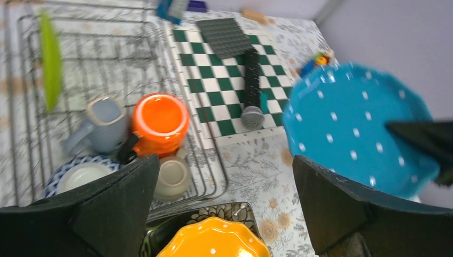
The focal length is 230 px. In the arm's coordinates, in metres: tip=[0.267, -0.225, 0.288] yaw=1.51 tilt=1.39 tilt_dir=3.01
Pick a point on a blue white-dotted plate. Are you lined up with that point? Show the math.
Blue white-dotted plate: pixel (87, 168)
Going straight down, the gripper lands at: (166, 213)
Error right in the picture ≈ -0.112 m
Error up in the picture ≈ 0.044 m
Picture right, in the arm's axes = (cos(yaw), sin(yaw)) = (cos(1.51), sin(1.51)) = (0.061, 0.998)
Picture up, in the arm's axes = (-sin(yaw), cos(yaw)) = (-0.998, 0.061)
Move = error right × picture right + error up × picture up = -0.112 × (0.061, 0.998) + 0.044 × (-0.998, 0.061) = (-0.051, -0.109) m
New position = tip + move = (0.267, -0.225) + (-0.051, -0.109) = (0.216, -0.334) m
Distance to move = √((-0.051)² + (-0.109)²) = 0.120 m
Lined up (within 0.02 m)? 0.120 ≥ 0.02, so no
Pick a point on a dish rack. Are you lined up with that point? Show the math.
Dish rack: pixel (117, 61)
Going straight down, the gripper lands at: (166, 213)
Error right in the picture ≈ -0.131 m
Error up in the picture ≈ 0.298 m
Picture right, in the arm's axes = (cos(yaw), sin(yaw)) = (cos(1.51), sin(1.51)) = (0.061, 0.998)
Picture up, in the arm's axes = (-sin(yaw), cos(yaw)) = (-0.998, 0.061)
Move = error right × picture right + error up × picture up = -0.131 × (0.061, 0.998) + 0.298 × (-0.998, 0.061) = (-0.305, -0.113) m
New position = tip + move = (0.267, -0.225) + (-0.305, -0.113) = (-0.038, -0.338) m
Distance to move = √((-0.305)² + (-0.113)²) = 0.325 m
Lined up (within 0.02 m)? 0.325 ≥ 0.02, so no
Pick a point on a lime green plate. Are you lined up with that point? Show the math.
Lime green plate: pixel (51, 55)
Going straight down, the gripper lands at: (166, 213)
Error right in the picture ≈ -0.183 m
Error up in the picture ≈ 0.170 m
Picture right, in the arm's axes = (cos(yaw), sin(yaw)) = (cos(1.51), sin(1.51)) = (0.061, 0.998)
Picture up, in the arm's axes = (-sin(yaw), cos(yaw)) = (-0.998, 0.061)
Move = error right × picture right + error up × picture up = -0.183 × (0.061, 0.998) + 0.170 × (-0.998, 0.061) = (-0.181, -0.172) m
New position = tip + move = (0.267, -0.225) + (-0.181, -0.172) = (0.086, -0.397) m
Distance to move = √((-0.181)² + (-0.172)²) = 0.250 m
Lined up (within 0.02 m)? 0.250 ≥ 0.02, so no
